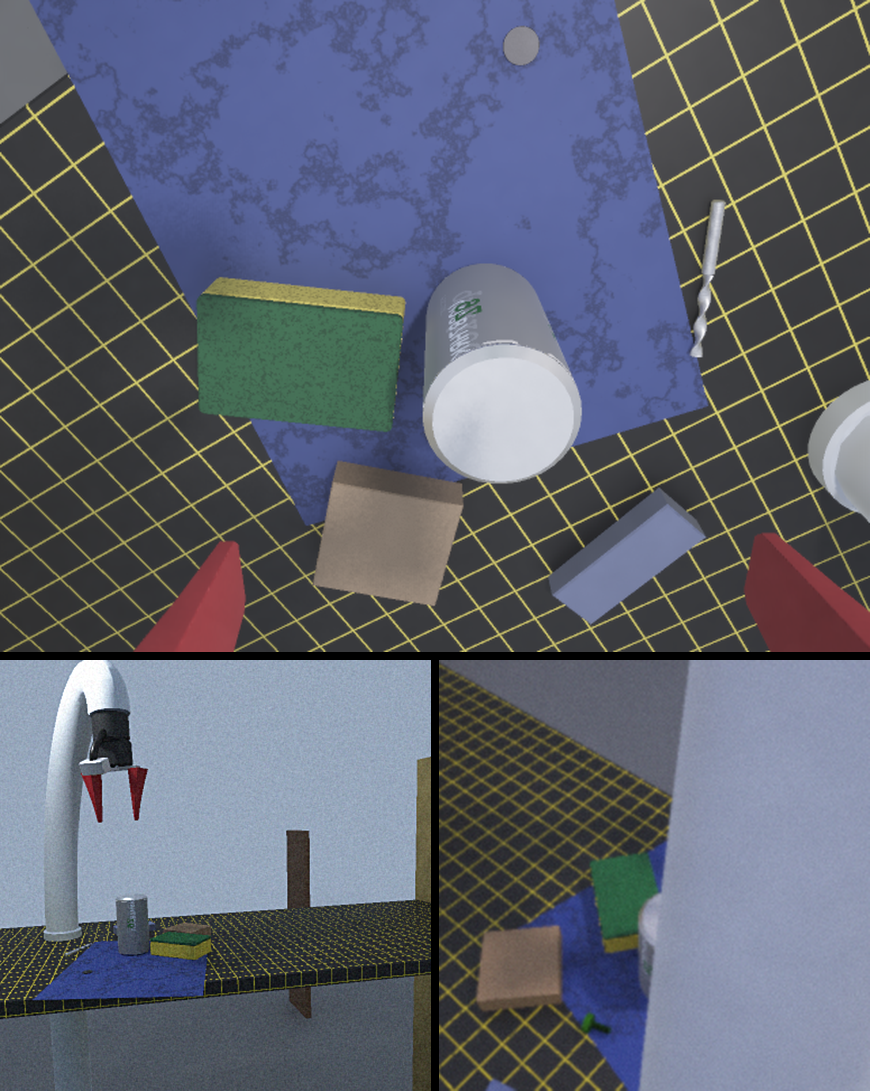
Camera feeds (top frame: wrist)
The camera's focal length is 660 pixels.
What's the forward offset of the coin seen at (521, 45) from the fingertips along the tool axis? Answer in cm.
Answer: Estimated 27.4 cm.
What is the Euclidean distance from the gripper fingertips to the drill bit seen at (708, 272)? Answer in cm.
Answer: Looks like 30.8 cm.
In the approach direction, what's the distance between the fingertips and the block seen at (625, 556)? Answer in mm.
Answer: I'd say 259 mm.
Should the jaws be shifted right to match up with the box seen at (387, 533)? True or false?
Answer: False
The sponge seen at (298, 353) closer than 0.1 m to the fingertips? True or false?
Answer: False
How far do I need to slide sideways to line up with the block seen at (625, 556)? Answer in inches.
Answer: 4.6 in to the right or so.
